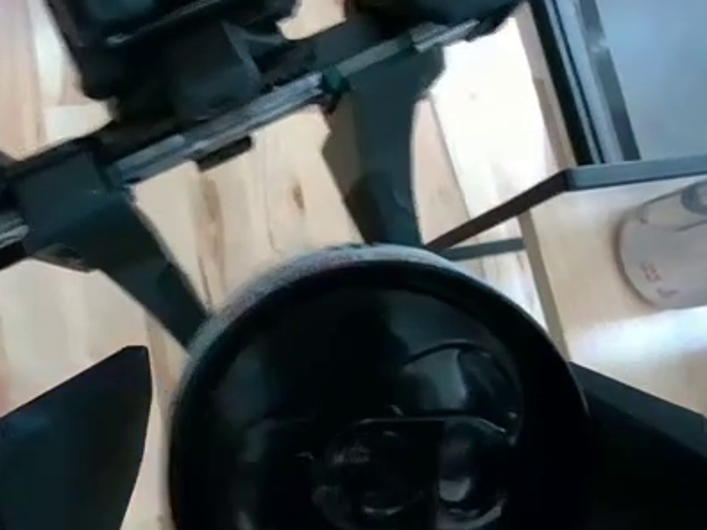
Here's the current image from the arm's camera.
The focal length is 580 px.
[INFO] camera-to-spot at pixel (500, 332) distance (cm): 9.0
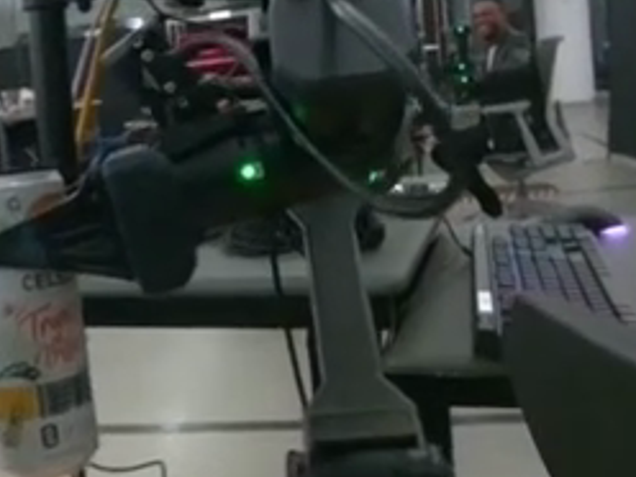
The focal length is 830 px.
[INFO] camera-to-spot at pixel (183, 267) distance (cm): 33.9
